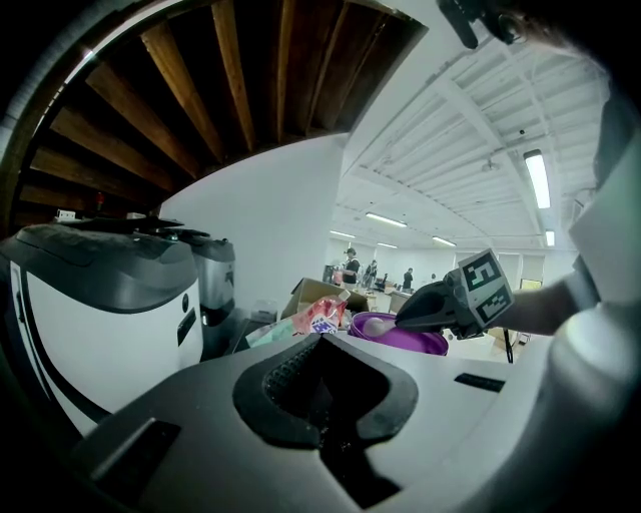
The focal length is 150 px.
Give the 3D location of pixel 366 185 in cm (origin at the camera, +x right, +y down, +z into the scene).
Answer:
(85.8, -131.8, 254.9)

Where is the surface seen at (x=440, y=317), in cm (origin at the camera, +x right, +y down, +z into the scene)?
(19.2, 9.4, 19.3)

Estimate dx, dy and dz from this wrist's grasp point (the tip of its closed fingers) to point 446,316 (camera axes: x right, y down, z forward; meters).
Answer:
(0.190, 0.037, 0.077)

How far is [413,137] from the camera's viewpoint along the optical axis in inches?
51.16

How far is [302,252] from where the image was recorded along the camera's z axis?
1.426 metres

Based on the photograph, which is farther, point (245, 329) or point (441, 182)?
point (441, 182)

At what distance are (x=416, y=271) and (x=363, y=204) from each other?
343.8cm

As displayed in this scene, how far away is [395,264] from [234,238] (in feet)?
17.546

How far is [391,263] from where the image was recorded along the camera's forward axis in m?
5.206

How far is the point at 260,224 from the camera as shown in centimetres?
128.8

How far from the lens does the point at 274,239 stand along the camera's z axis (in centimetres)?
133.6

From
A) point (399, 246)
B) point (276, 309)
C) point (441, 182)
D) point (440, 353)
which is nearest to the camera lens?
point (440, 353)

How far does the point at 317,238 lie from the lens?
1461mm

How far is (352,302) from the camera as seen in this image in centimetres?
112.5

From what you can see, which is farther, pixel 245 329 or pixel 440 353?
pixel 245 329

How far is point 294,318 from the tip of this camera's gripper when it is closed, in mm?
228

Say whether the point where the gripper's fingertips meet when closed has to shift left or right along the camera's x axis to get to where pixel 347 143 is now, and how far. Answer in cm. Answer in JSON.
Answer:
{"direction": "right", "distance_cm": 29.9}

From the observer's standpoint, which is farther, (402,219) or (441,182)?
(402,219)

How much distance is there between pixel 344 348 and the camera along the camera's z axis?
0.080m

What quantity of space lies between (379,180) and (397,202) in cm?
99.2

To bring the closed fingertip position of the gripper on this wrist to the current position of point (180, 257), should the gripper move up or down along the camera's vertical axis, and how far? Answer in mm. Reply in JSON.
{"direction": "up", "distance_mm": 56}

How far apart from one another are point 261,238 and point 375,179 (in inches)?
79.58

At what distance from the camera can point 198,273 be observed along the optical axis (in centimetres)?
72.2

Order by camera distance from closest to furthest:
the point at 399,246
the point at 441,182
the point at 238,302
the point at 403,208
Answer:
the point at 238,302
the point at 441,182
the point at 403,208
the point at 399,246

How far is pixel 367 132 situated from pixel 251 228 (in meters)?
1.440

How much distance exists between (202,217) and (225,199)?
0.874 ft

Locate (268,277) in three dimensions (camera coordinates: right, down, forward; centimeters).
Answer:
(-46.1, 17.6, 135.2)
